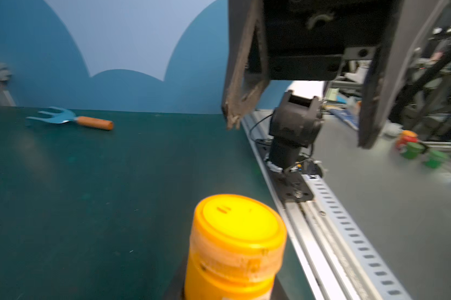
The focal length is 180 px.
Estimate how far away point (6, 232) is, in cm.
24.3
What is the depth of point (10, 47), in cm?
45.5
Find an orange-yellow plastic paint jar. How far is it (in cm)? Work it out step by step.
Pixel: (226, 279)
Endpoints: (190, 245), (283, 254)
Span in pixels = √((283 - 190)² + (254 - 245)²) = 93 px
Actual span ≈ 3.2 cm
Distance from the camera = focal length · actual span / span in pixels = 180 · 3.2 / 93 = 6.2 cm
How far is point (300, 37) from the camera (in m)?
0.132
